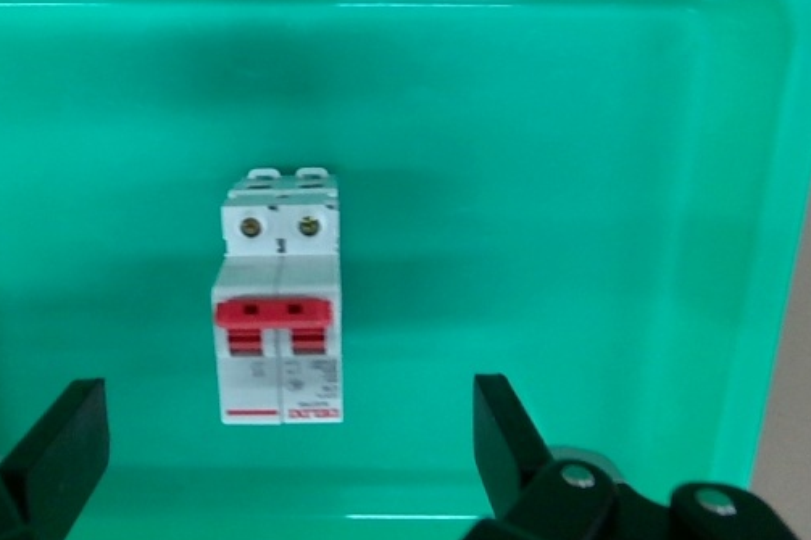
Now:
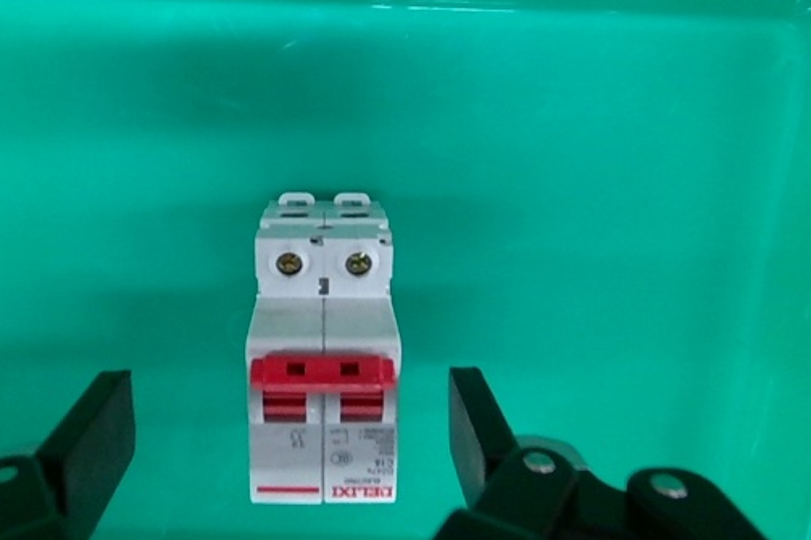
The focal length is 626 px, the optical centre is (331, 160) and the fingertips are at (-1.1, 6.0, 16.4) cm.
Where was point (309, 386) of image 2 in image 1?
[262, 324]
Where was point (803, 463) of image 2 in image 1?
[713, 392]
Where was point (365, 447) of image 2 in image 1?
[314, 375]
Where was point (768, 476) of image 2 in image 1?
[685, 406]
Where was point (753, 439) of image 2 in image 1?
[674, 375]
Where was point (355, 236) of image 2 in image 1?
[306, 202]
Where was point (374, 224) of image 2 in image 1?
[325, 193]
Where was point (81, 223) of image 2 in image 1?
[79, 198]
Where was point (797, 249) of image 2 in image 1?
[706, 209]
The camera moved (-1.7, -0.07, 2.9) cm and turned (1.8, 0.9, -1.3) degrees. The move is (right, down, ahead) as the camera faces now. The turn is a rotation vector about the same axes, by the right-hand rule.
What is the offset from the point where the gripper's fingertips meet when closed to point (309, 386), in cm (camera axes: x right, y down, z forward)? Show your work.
In image 1: (262, 324)
Lens distortion: small
Corrected for the turn = (262, 324) rotated by (-1.8, -0.9, 1.3) degrees = (247, 344)
Parallax in x = 247 − 309 = -62 px
Pixels from centre = 247 − 331 = -84 px
Depth = (focal length × move right − pixels from centre × move ahead) ÷ parallax = (626 × (-1.7) − (-84) × 2.9) ÷ (-62) = (-1064.2 − (-243.6)) ÷ (-62) = -820.6 ÷ (-62) = 13.2 cm
Right of the camera = (x − centre x) × depth ÷ focal length = (309 − 331) × 13.2 ÷ 626 = -0.5 cm
Down from the camera = (y − centre y) × depth ÷ focal length = (386 − 160) × 13.2 ÷ 626 = 4.8 cm
Offset = (right, down, depth) − fingertips = (-0.5, 4.8, 13.2) − (-1.1, 6.0, 16.4) = (0.6, -1.2, -3.2) cm
Between the fingers? maybe
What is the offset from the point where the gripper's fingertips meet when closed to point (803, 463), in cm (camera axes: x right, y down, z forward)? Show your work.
In image 1: (713, 392)
Lens distortion: small
Corrected for the turn = (713, 392) rotated by (-1.8, -0.9, 1.3) degrees = (699, 421)
Parallax in x = 699 − 803 = -104 px
Pixels from centre = 699 − 331 = 368 px
Depth = (focal length × move right − pixels from centre × move ahead) ÷ parallax = (626 × (-1.7) − 368 × 2.9) ÷ (-104) = (-1064.2 − 1067.2) ÷ (-104) = -2131.4 ÷ (-104) = 20.5 cm
Right of the camera ≈ 15.7 cm
Down from the camera ≈ 10.0 cm
Offset = (right, down, depth) − fingertips = (15.7, 10.0, 20.5) − (-1.1, 6.0, 16.4) = (16.8, 4.0, 4.1) cm
Between the fingers? no
